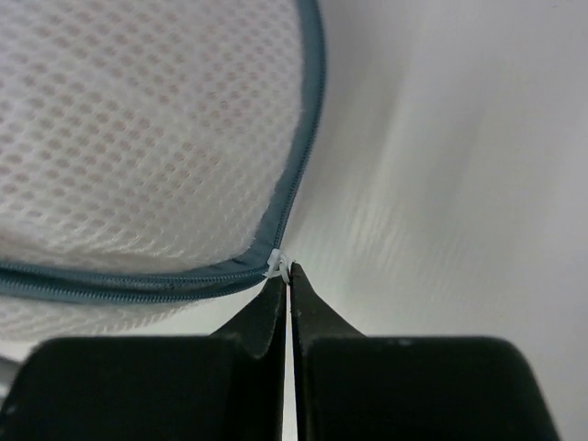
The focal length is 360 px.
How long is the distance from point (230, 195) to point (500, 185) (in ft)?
0.520

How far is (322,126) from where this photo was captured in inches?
8.41

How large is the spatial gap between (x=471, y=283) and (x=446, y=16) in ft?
0.515

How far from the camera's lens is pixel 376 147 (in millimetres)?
213

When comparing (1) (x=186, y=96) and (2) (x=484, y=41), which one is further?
(2) (x=484, y=41)

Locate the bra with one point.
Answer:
(130, 110)

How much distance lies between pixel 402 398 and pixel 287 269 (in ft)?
0.354

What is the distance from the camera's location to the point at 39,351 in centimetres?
3.5

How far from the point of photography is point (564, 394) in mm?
228

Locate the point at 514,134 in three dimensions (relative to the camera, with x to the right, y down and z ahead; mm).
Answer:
(129, -50, 206)

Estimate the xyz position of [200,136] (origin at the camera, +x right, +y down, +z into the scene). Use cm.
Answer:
(-4.0, -3.7, 15.7)

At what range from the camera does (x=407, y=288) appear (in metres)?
0.225

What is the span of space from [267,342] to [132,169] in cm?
10.4

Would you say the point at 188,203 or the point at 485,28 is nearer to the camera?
the point at 188,203

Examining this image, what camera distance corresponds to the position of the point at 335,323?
8.6 centimetres

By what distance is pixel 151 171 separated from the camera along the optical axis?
0.487 feet

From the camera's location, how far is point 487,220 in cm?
21.5

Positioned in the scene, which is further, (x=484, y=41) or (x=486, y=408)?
(x=484, y=41)
